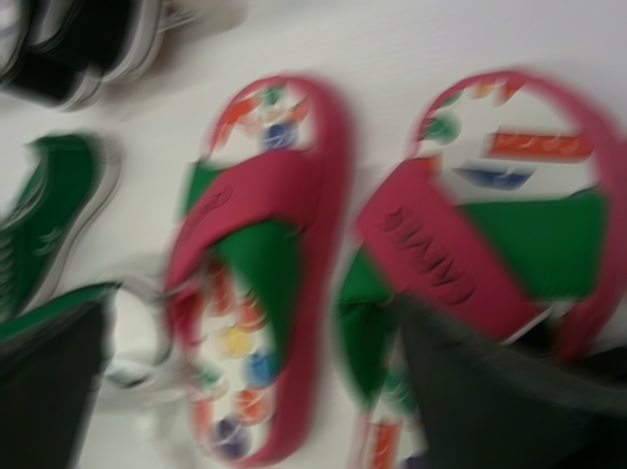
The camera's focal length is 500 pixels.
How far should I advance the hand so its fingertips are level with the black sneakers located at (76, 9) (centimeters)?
25.7 cm.
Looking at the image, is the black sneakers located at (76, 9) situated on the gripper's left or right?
Left.
